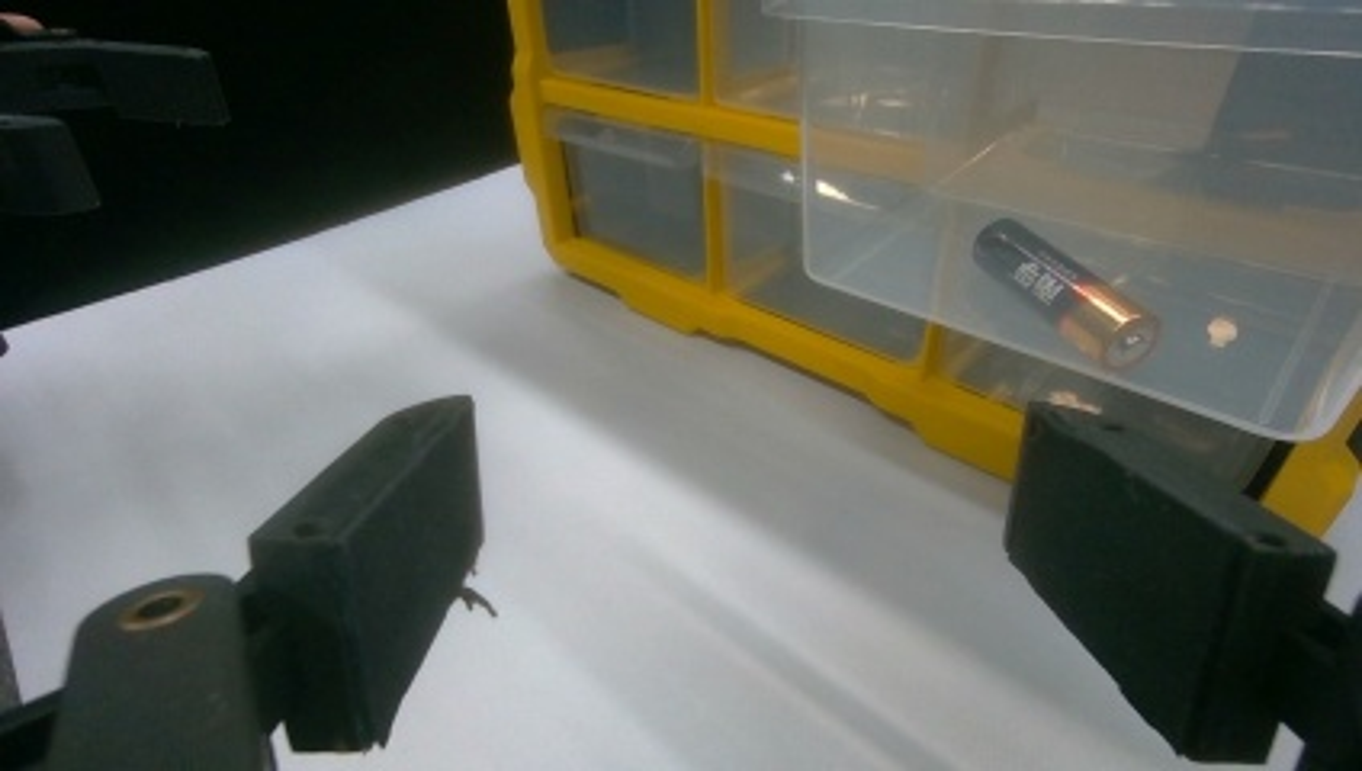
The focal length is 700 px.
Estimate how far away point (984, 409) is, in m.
0.276
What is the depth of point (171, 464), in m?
0.317
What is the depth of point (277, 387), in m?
0.363
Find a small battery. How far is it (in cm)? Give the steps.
Position in the image: (1100, 319)
Endpoints: (978, 235), (1146, 353)
Size in the image = √((1146 - 978)² + (353 - 235)²) = 205 px
True size ≈ 3.9 cm
Depth = focal length × true size / size in the image = 700 × 3.9 / 205 = 13.3 cm
